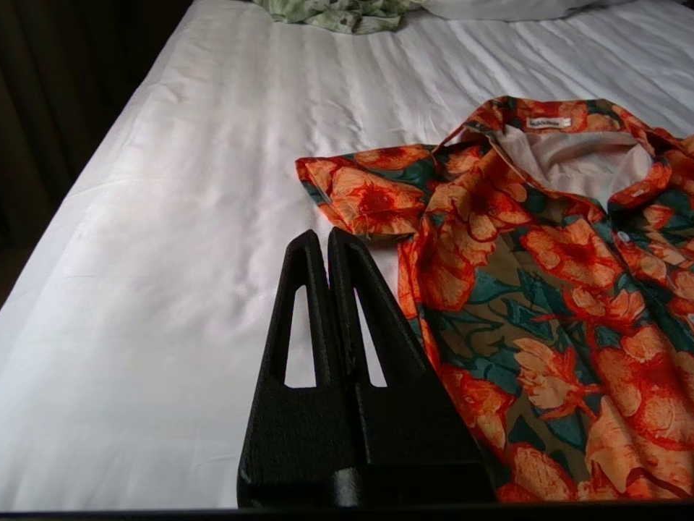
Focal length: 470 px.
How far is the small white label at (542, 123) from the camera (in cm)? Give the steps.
Physical span ≈ 6.0 cm
Edge pixels: (527, 123), (571, 123)
Span in pixels = 571 - 527 = 44 px
Depth = focal length * physical span / span in pixels = 470 * 6.0 / 44 = 64.1 cm
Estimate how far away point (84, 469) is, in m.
0.262
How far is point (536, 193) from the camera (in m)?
0.518
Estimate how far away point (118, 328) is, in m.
0.338
